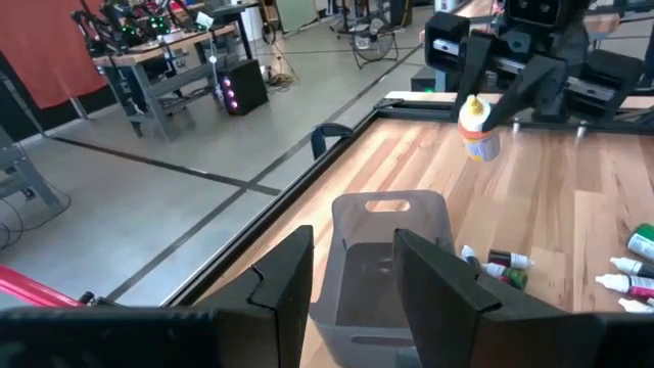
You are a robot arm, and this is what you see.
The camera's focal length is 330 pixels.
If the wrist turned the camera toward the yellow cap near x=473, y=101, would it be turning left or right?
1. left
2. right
2.
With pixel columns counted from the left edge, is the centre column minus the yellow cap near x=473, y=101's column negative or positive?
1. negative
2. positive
1.
